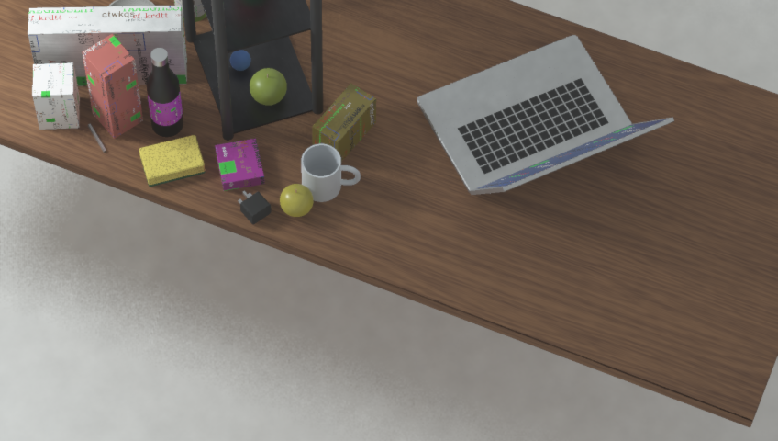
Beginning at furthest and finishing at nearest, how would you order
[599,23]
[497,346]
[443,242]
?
[599,23] > [497,346] > [443,242]

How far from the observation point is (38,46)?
4.37 m

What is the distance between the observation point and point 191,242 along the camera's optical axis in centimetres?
504.0

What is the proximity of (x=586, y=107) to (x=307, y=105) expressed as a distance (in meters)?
0.53

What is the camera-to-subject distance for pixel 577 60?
4524 mm

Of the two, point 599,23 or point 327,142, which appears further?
point 599,23

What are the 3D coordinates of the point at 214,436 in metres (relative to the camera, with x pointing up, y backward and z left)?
(-0.439, -4.813, 0.355)

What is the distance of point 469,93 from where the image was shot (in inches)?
176.47

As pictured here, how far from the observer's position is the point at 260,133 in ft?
14.58

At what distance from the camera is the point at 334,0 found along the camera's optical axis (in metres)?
4.60

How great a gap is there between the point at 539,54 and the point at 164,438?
1099 mm

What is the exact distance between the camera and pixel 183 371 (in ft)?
16.03

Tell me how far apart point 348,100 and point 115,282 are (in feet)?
2.82

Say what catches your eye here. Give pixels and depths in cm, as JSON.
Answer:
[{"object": "mug", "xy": [325, 172], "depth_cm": 439.9}, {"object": "charger", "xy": [254, 207], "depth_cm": 432.6}]

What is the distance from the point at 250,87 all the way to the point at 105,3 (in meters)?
0.37

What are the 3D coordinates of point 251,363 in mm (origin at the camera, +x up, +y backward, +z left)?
(-295, -4898, 284)

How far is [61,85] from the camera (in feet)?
14.28

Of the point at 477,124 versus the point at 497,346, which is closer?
the point at 477,124
